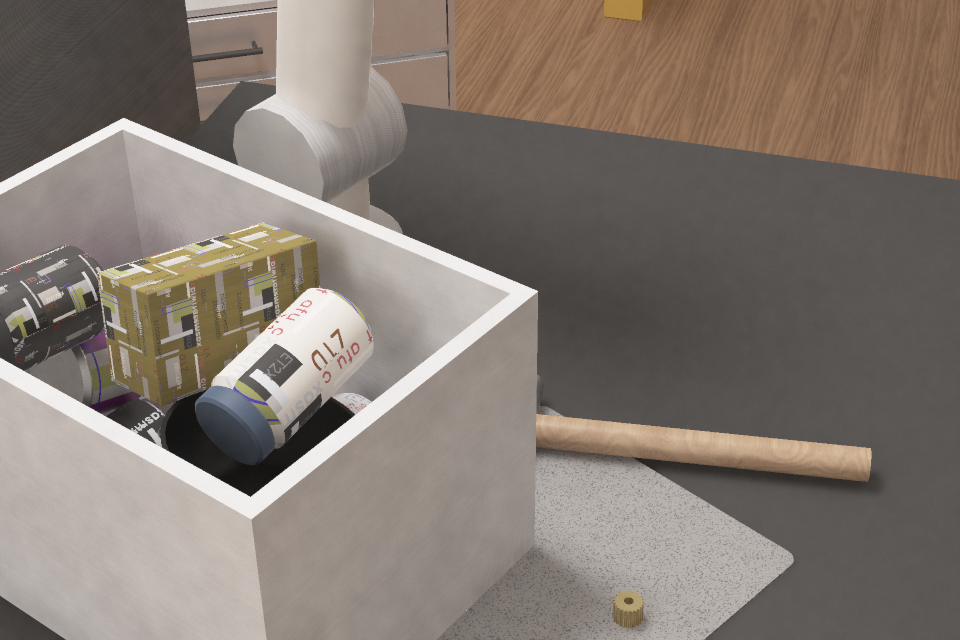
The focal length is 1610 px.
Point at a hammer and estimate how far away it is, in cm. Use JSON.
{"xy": [701, 447], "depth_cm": 119.4}
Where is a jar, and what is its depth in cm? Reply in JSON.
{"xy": [285, 375], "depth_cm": 98.9}
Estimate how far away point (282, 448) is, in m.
1.054
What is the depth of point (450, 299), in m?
1.050
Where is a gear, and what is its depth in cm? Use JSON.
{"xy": [628, 609], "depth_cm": 107.0}
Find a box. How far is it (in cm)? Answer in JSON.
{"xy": [199, 307], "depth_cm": 100.9}
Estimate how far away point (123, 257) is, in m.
1.236
